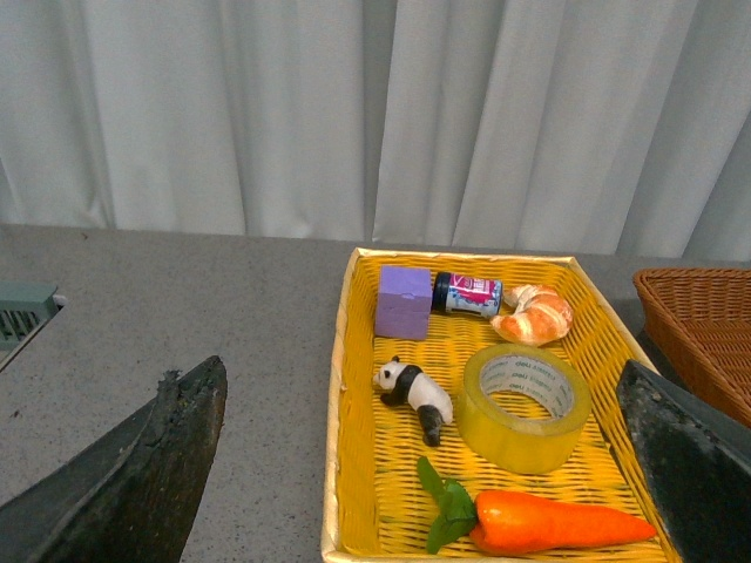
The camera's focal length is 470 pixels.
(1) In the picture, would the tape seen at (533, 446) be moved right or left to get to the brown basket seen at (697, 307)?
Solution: right
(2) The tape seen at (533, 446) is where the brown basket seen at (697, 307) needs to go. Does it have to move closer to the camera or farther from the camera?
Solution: closer
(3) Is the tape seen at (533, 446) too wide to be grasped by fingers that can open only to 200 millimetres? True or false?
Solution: false
